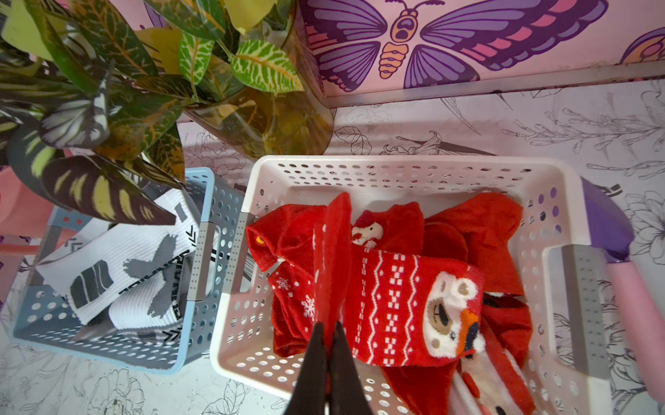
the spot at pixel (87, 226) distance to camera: 31.1 centimetres
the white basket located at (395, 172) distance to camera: 24.3 centimetres
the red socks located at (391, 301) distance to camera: 19.1 centimetres
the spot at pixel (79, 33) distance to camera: 16.0 centimetres
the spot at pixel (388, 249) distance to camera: 21.3 centimetres
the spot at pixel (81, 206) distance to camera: 11.8 centimetres
